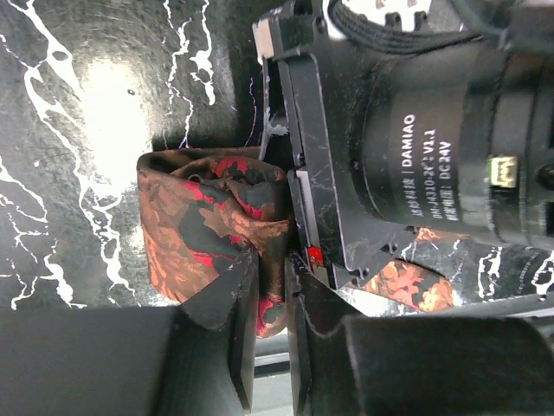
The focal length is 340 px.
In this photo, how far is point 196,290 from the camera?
15.7 cm

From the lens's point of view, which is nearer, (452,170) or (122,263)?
(452,170)

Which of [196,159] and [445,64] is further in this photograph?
[196,159]

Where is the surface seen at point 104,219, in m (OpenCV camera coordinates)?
(-0.102, 0.005, 0.197)

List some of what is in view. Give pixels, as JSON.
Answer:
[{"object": "tie roll", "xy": [203, 221]}]

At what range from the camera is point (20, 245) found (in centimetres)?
19.4

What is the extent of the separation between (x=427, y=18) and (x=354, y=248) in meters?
0.088

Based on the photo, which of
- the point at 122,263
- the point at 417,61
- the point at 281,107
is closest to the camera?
the point at 417,61

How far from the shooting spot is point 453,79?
8.2cm

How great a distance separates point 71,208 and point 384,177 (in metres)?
0.176

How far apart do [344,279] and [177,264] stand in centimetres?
7.9

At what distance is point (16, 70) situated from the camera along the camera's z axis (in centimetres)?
15.8

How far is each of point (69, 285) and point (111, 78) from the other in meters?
0.131

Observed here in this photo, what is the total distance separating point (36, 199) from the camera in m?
0.185

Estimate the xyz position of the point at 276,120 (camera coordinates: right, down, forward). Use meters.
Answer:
(-0.001, -0.035, 0.129)

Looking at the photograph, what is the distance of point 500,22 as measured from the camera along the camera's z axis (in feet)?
0.229

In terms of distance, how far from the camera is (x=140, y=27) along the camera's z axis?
160mm

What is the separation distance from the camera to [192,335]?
42 mm
